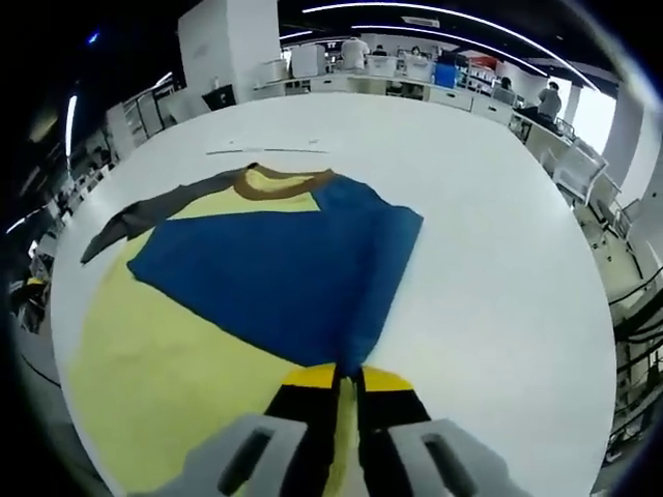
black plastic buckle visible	N
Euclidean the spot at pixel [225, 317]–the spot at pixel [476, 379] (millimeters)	179
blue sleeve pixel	[279, 274]
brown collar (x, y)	[271, 184]
